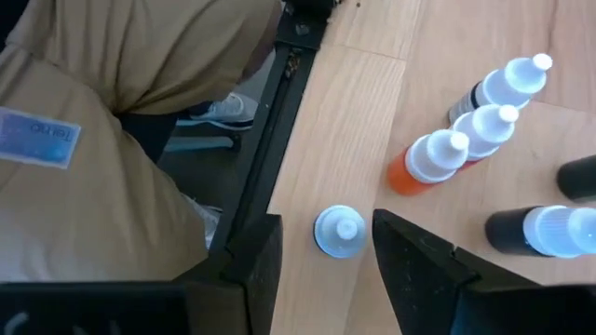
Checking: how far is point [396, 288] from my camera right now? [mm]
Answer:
87mm
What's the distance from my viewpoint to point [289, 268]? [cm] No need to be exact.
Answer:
13cm
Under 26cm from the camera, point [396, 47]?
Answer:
yes
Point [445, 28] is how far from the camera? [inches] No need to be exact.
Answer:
6in
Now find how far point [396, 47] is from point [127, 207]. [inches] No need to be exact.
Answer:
15in
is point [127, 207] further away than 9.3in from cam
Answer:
yes
